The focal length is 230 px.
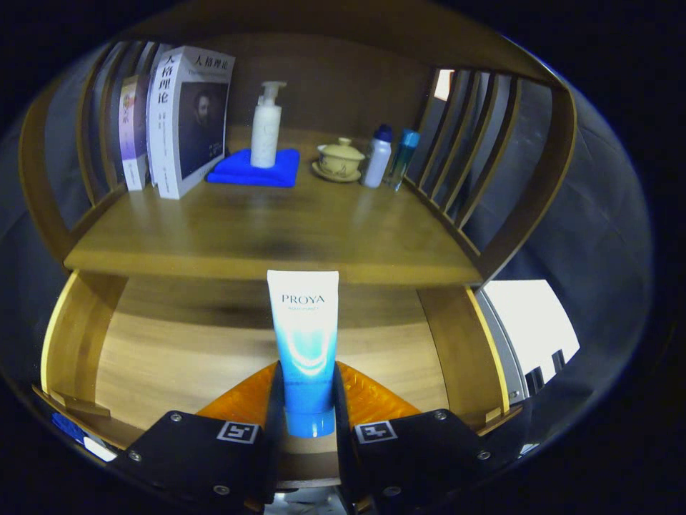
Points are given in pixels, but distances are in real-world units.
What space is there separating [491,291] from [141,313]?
65.4cm

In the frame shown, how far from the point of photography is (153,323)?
0.708 feet

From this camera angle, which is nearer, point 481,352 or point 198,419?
point 198,419

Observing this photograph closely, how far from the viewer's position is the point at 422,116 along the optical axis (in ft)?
1.281

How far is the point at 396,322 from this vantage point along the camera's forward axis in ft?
1.070

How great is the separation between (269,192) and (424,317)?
31.8 centimetres

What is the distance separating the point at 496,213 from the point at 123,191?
1236 mm

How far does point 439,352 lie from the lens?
29.7cm

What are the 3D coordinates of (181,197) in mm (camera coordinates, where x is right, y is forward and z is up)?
(-219, 258, 100)

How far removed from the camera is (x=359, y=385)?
0.105m

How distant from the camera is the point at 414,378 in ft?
0.872

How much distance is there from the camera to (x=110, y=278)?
0.192 m

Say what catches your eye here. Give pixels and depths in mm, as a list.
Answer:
- pump bottle (266, 129): 298 mm
- open drawer (166, 357): 193 mm
- lidded teacup (340, 159): 345 mm
- blue-and-white cosmetic tube (305, 343): 113 mm
- blue cloth (243, 174): 313 mm
- countertop (272, 236): 242 mm

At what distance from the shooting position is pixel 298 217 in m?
0.282

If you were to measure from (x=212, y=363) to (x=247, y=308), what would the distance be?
0.095 meters

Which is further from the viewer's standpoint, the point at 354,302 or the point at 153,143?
the point at 354,302

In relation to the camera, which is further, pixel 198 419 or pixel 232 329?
pixel 232 329

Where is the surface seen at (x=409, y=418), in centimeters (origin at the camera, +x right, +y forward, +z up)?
(2.8, 6.4, -6.6)
